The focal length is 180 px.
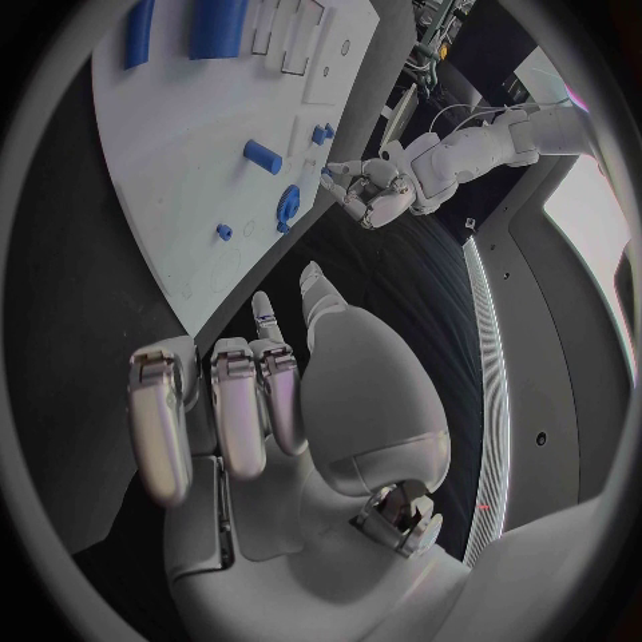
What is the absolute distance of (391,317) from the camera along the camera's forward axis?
960 mm

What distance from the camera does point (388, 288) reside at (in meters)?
1.04

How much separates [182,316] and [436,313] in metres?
1.46

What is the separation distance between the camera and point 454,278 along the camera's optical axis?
158.4 centimetres

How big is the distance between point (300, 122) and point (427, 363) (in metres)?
1.11

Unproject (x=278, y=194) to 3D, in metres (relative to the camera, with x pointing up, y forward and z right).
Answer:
(0.164, 0.261, -0.060)

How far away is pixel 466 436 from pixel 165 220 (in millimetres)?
1514

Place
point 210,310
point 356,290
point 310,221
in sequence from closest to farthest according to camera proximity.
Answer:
1. point 210,310
2. point 310,221
3. point 356,290

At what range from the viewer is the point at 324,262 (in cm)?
90.5

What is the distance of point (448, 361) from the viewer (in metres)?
1.04

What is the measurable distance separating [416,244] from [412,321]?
2.626 ft

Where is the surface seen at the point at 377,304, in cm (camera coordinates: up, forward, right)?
(7.2, 95.3, 34.0)

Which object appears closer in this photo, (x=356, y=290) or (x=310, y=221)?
(x=310, y=221)

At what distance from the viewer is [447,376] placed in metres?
0.98

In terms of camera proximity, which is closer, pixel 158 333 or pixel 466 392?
pixel 158 333

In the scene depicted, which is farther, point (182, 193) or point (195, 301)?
point (195, 301)

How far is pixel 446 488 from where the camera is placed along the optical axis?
2.251 ft

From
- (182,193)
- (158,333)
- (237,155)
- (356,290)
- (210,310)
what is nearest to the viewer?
(182,193)

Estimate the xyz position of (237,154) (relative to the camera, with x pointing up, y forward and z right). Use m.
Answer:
(0.128, 0.135, -0.076)

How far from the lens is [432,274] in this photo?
1375mm

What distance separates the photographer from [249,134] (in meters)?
0.13

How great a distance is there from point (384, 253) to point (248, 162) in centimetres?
118.0

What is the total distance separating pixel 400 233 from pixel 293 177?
1.44m
